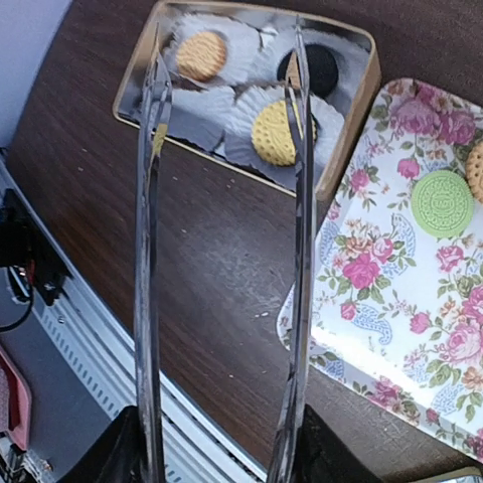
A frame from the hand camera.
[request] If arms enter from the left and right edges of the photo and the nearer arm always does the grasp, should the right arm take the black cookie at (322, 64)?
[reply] yes
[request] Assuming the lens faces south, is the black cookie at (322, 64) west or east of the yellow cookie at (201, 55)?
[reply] west
